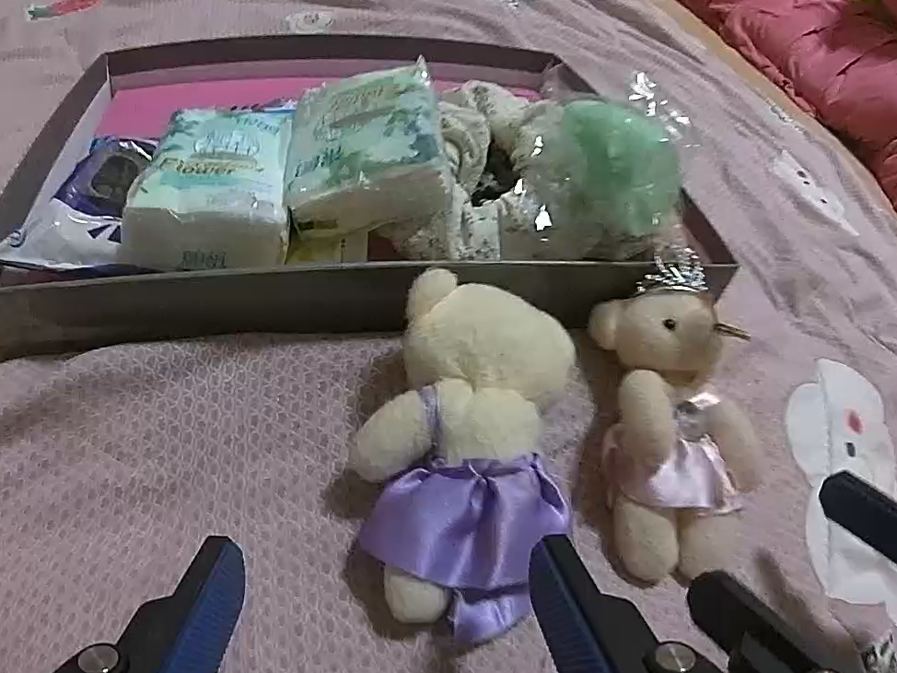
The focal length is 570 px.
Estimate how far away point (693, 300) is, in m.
0.180
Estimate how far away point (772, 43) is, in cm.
56.1
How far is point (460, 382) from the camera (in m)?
0.159
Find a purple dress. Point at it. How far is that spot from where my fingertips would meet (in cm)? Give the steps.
Where the fingertips would meet: at (390, 545), depth ≈ 13.1 cm
Purple dress: at (466, 525), depth ≈ 14.7 cm
Forward = object depth - fingertip depth = 14.7 - 13.1 = 1.6 cm
Right of the fingertips ≈ 2.0 cm
Down from the fingertips ≈ -0.1 cm
Straight-line distance = sqrt(forward^2 + right^2 + down^2) = sqrt(1.6^2 + 2.0^2 + (-0.1)^2) = 2.6 cm
